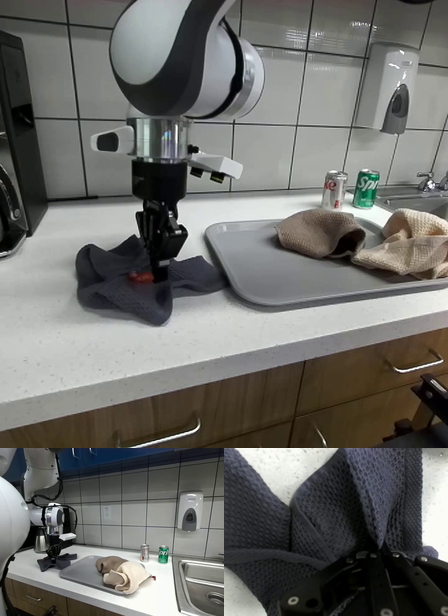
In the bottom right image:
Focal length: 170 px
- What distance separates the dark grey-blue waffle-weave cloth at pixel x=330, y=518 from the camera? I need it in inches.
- Close to 6.2in.
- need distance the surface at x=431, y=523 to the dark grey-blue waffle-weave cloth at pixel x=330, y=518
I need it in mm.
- About 113mm.
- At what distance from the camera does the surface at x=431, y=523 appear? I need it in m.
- I'd say 0.182m.
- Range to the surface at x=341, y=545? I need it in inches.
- 6.3in.
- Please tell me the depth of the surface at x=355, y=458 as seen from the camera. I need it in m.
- About 0.129m.
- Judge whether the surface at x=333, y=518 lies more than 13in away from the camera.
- no
